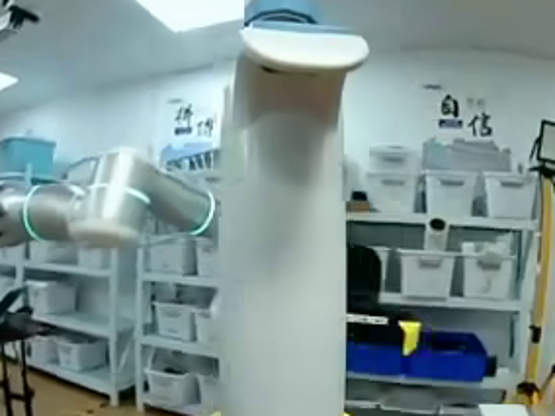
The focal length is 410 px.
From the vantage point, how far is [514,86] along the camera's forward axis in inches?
95.12

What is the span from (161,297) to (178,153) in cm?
112.8

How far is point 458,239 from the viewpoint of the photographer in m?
2.14

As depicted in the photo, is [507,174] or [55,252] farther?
[55,252]

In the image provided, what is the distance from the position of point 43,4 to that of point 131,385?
9.179 ft

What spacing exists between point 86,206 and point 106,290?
2.85m

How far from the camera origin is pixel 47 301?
2.87 metres

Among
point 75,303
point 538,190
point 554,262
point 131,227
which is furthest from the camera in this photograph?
point 75,303

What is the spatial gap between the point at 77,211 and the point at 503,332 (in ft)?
8.21

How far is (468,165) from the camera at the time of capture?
2.44 m

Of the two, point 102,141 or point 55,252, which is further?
point 102,141

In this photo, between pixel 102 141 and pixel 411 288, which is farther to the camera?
pixel 102 141

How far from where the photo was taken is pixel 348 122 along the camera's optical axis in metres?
2.77

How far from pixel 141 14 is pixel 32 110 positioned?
240.1 cm

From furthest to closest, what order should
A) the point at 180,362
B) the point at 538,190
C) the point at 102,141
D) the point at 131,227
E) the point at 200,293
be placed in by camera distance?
the point at 102,141, the point at 200,293, the point at 180,362, the point at 538,190, the point at 131,227

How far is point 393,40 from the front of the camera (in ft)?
8.69

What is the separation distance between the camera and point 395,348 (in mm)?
1923

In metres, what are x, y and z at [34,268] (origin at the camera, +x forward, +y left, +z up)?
(3.203, 2.180, -0.472)

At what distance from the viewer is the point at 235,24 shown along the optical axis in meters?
2.66

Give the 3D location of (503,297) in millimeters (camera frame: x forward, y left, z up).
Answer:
(1839, -1152, -425)

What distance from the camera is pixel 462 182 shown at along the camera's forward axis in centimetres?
200.5

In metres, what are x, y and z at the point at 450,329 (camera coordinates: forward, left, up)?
(2.379, -1.107, -0.746)

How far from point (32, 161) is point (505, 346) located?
4.02 meters
